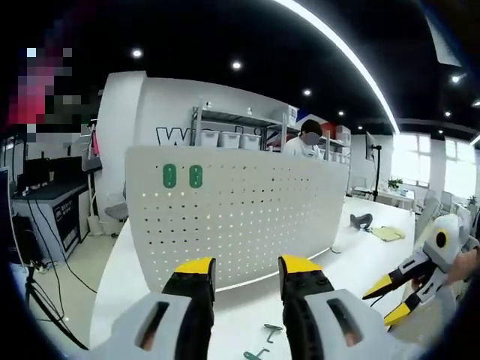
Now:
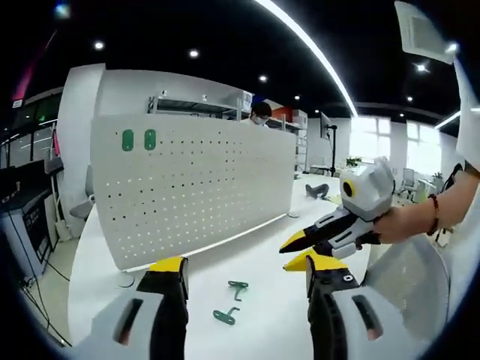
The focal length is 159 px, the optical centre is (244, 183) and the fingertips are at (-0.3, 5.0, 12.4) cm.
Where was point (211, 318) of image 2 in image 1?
[240, 357]
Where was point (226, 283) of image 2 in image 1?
[261, 325]
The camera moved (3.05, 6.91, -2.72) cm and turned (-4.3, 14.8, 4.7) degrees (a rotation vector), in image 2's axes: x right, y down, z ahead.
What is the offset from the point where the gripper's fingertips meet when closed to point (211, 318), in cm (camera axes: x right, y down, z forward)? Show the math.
In image 1: (240, 357)
Lens distortion: too large to triangulate
Depth by eye: about 21.0 cm
Right of the camera: about -6.0 cm
Down from the camera: about 24.9 cm
Offset = (right, down, depth) - fingertips = (-6.0, 24.9, 21.0) - (-0.3, 5.0, 12.4) = (-5.7, 19.9, 8.6) cm
Would closing now pinch that exact spot? no
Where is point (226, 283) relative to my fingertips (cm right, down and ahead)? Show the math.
In image 1: (261, 325)
Lens distortion: too large to triangulate
Depth by eye: about 31.0 cm
Right of the camera: about -3.9 cm
Down from the camera: about 22.7 cm
Offset = (right, down, depth) - fingertips = (-3.9, 22.7, 31.0) - (-0.3, 5.0, 12.4) = (-3.6, 17.7, 18.6) cm
Would closing now pinch that exact spot? no
